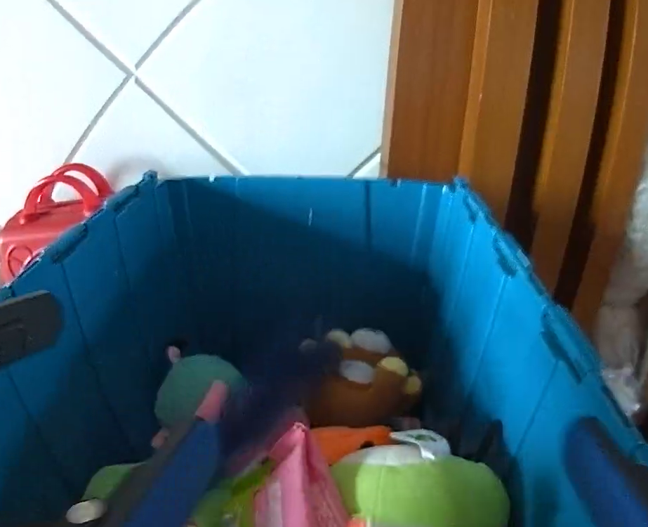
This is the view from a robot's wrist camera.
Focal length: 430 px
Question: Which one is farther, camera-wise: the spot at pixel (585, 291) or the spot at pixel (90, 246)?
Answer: The spot at pixel (585, 291) is further away.

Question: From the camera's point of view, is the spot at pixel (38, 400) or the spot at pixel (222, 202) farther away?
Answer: I'd go with the spot at pixel (222, 202).

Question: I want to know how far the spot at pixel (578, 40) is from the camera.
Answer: It's 502 millimetres away.

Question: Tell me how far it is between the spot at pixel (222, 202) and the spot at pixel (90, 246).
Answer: It's about 190 millimetres.

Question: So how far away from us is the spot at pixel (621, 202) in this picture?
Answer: Estimated at 631 millimetres.

